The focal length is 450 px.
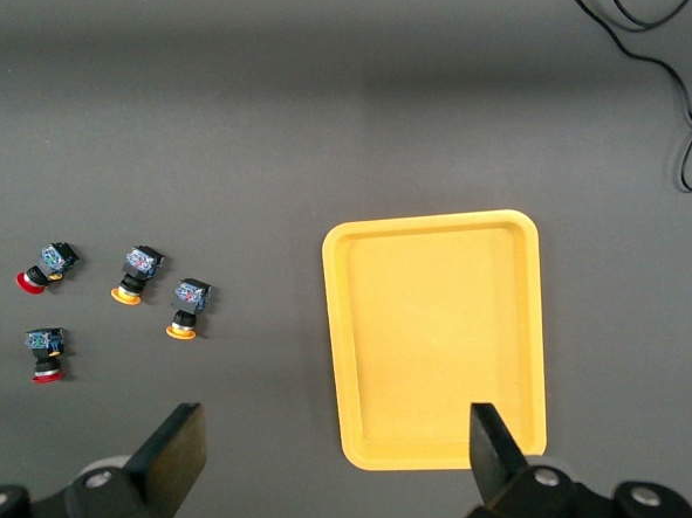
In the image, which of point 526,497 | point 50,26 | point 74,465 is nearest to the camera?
point 526,497

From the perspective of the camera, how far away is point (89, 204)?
0.657 meters

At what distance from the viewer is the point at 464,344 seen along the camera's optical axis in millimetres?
596

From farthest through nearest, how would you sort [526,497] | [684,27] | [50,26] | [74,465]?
[74,465], [50,26], [684,27], [526,497]

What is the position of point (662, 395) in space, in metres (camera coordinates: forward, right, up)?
(0.568, 0.408, -0.177)

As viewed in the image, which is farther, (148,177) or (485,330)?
(148,177)

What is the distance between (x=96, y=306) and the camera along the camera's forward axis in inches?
26.59

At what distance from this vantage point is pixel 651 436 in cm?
57.6

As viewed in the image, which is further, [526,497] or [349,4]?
[349,4]

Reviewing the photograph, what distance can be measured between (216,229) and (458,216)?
1.076ft

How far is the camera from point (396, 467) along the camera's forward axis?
604 millimetres

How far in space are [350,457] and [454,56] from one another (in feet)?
1.774

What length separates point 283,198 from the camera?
24.10 inches

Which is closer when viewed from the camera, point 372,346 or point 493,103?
point 493,103

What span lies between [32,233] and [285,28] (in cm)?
47.4

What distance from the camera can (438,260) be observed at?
0.588 m

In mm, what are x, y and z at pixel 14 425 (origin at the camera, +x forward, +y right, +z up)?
(721, -522, -262)

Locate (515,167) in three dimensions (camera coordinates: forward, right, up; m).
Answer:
(0.562, 0.213, 0.115)

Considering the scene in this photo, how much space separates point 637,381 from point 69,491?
650mm

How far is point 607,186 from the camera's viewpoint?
0.549m

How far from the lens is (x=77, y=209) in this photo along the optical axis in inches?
26.01

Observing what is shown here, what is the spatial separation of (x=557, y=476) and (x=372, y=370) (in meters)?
0.527

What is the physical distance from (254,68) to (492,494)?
0.594m
